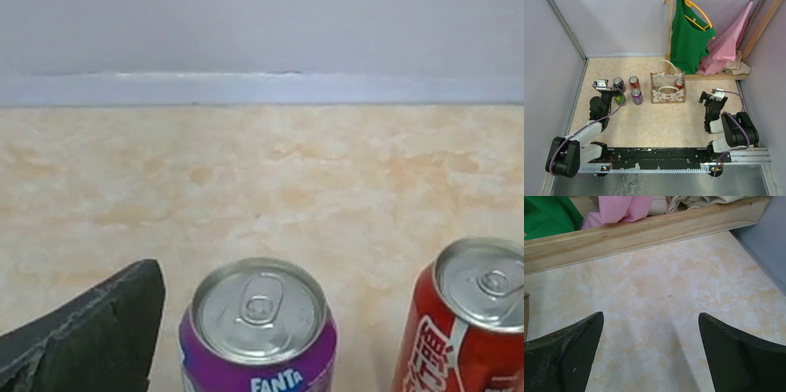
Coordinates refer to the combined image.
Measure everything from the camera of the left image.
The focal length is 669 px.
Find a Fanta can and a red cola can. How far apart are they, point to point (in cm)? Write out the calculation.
Fanta can: pixel (258, 372), depth ≈ 24.9 cm
Red cola can: pixel (466, 355), depth ≈ 27.3 cm
Gap across the image ≈ 8.2 cm
Depth gap = 27.3 - 24.9 = 2.4 cm
Distance = √(gap across the image² + depth gap²) = √(8.2² + 2.4²) = 8.5 cm
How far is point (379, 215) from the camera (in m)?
0.478
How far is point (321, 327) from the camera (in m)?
0.262
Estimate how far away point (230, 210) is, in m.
0.469
